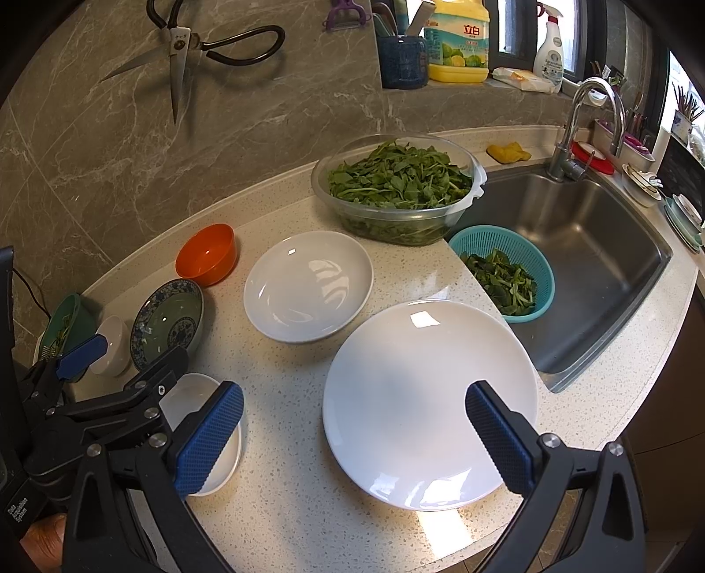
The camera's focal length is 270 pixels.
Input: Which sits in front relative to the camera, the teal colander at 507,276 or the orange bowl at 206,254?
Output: The orange bowl.
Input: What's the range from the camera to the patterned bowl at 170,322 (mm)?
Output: 344 mm.
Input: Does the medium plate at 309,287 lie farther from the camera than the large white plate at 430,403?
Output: Yes.
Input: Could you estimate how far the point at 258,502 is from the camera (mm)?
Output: 219 mm.
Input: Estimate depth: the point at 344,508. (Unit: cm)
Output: 21.1 cm.
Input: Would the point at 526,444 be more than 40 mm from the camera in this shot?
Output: Yes.
